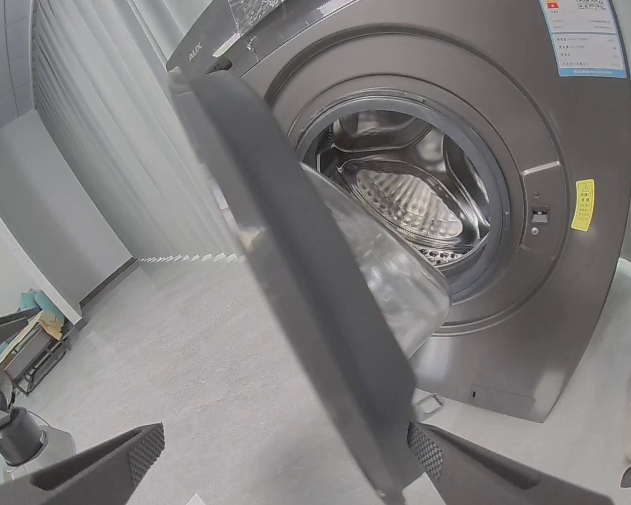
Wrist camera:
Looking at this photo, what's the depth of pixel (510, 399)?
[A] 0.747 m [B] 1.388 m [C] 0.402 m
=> C
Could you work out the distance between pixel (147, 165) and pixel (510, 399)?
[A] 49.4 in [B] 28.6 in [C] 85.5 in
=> C
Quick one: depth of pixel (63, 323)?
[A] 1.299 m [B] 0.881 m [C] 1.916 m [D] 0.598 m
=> C
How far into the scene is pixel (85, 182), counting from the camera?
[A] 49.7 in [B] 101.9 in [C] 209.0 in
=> B
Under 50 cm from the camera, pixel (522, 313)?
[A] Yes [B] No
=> A
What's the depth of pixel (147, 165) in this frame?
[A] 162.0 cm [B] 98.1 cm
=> A
